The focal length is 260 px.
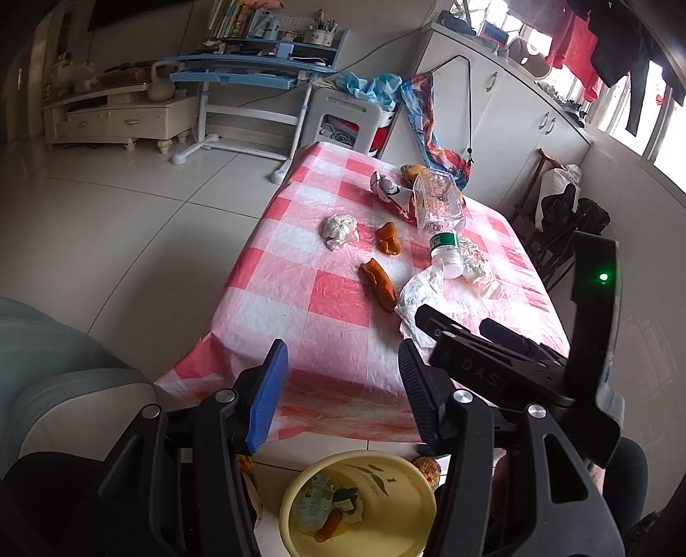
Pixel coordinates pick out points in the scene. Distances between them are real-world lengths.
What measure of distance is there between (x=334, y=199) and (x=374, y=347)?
0.763 ft

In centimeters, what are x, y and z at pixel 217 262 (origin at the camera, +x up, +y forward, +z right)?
(5.2, 77.2, -39.3)

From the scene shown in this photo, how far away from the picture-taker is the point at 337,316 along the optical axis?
230mm

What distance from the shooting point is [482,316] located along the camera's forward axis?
0.294 m

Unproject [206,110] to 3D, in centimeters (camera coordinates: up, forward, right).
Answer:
(94.0, 111.4, -75.4)

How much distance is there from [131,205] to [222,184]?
43.2 centimetres

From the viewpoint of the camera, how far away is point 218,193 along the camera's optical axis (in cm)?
101.0

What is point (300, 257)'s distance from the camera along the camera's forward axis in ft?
0.874

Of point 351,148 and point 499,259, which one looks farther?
point 351,148

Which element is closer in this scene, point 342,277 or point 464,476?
point 464,476

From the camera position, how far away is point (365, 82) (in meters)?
0.984

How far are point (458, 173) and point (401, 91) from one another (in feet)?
1.675

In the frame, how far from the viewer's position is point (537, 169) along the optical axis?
113.8 cm

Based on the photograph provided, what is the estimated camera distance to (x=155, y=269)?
672 millimetres

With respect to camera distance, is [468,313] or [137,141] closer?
[468,313]

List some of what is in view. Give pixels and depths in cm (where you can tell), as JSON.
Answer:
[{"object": "yellow bin", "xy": [411, 514]}, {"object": "checked table", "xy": [300, 309], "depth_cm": 22.3}]

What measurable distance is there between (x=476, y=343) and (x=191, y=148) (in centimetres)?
156.4

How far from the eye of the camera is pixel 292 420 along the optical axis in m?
0.315
